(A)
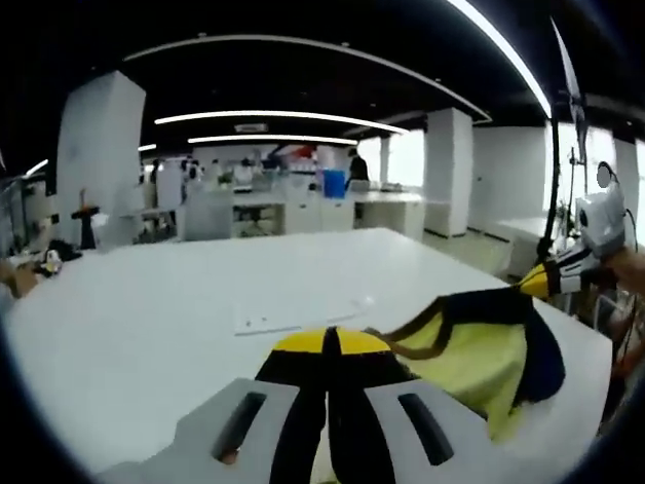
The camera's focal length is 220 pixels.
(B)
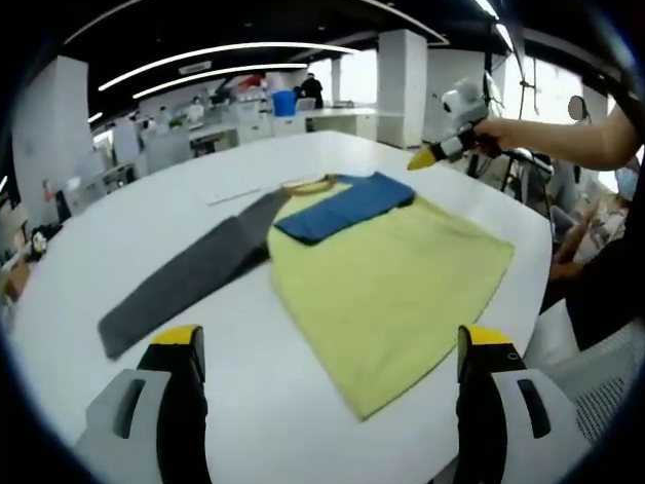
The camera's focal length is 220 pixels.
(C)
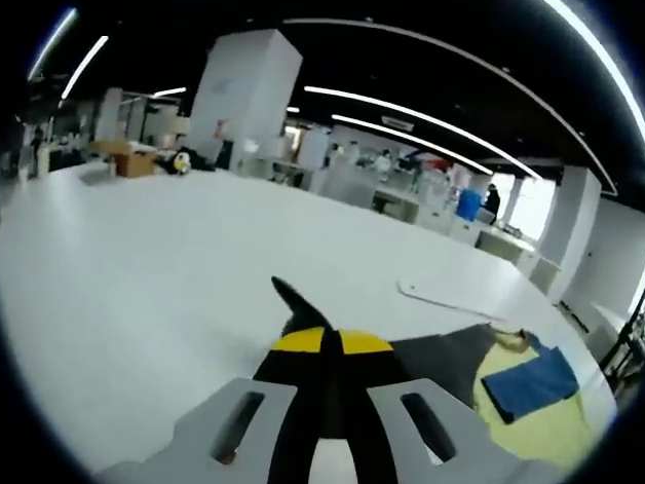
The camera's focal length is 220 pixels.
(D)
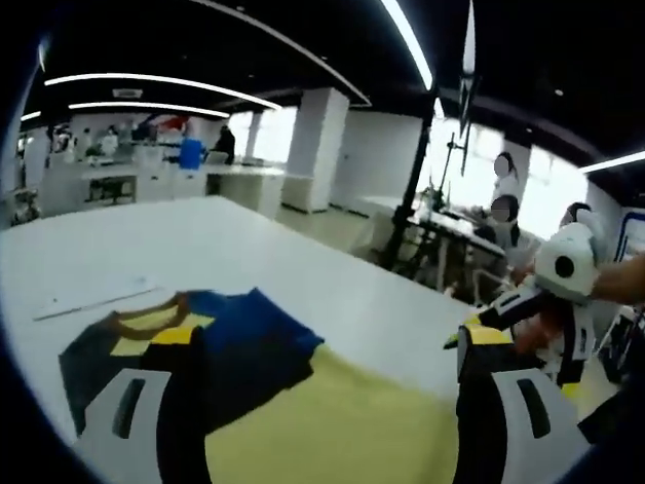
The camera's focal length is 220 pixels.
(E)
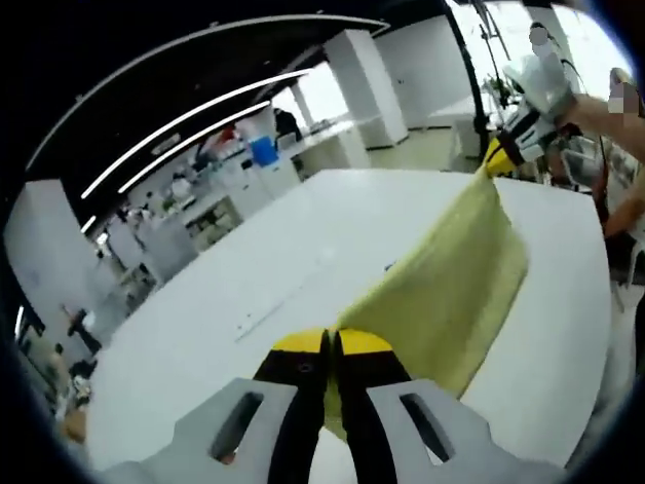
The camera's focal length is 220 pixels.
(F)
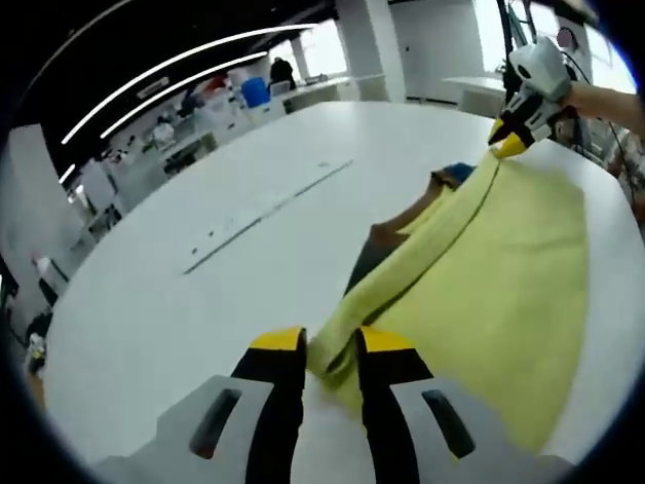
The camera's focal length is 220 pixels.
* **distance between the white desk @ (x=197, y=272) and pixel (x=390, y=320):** 0.21 m
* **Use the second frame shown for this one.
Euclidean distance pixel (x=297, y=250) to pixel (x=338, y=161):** 0.43 m
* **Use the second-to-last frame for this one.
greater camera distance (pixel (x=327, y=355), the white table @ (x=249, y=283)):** the white table @ (x=249, y=283)
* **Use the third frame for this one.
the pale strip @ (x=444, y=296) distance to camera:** 0.39 m
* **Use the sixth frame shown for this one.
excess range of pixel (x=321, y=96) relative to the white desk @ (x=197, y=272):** 2.23 m
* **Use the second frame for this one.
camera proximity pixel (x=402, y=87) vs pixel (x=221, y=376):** pixel (x=221, y=376)
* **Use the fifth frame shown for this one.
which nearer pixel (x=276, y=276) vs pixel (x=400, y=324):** pixel (x=400, y=324)
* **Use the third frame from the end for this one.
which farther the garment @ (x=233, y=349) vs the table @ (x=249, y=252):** the table
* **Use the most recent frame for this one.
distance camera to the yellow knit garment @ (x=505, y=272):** 0.13 m
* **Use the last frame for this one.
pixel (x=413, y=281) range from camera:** 0.15 m
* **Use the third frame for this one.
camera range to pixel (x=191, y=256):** 0.31 m
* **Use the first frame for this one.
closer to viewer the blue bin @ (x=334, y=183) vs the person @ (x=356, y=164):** the blue bin
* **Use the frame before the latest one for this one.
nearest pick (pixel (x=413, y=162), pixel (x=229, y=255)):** pixel (x=229, y=255)
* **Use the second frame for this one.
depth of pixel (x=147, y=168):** 1.31 m
